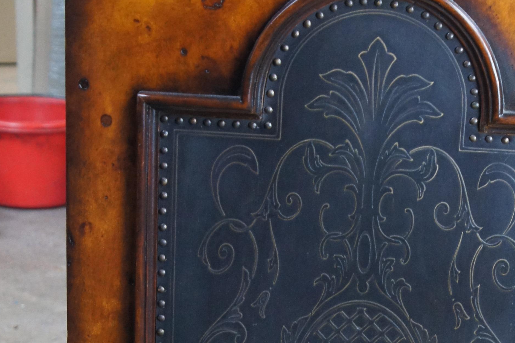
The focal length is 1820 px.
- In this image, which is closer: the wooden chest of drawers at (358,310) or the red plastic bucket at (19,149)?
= wooden chest of drawers
